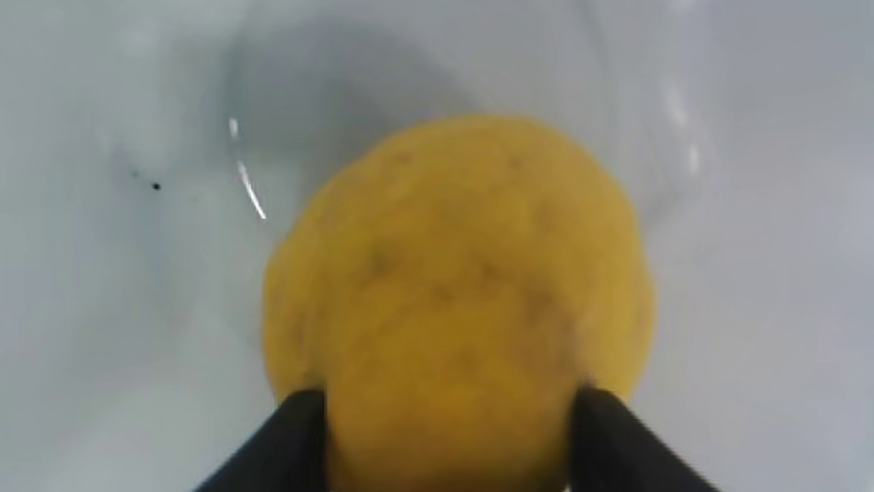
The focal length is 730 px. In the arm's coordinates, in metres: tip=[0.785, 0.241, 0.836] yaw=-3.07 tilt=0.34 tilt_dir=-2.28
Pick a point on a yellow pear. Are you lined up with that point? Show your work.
Yellow pear: pixel (460, 351)
Where the gripper would land: (451, 444)
Offset right in the picture ~ -0.003 m
Offset up in the picture ~ 0.021 m
Picture right, in the arm's axes = (cos(yaw), sin(yaw)) = (cos(-3.07), sin(-3.07)) = (-0.997, -0.072)
Picture up, in the arm's axes = (-sin(yaw), cos(yaw)) = (0.072, -0.997)
Move = offset right * picture right + offset up * picture up = -0.003 * (-0.997, -0.072) + 0.021 * (0.072, -0.997) = (0.005, -0.021) m
Goal = tip + move = (0.785, 0.241) + (0.005, -0.021) = (0.790, 0.220) m
Length of the move = sqrt(0.005**2 + (-0.021)**2) = 0.022 m
Lined up (within 0.02 m)? 0.022 >= 0.02, so no
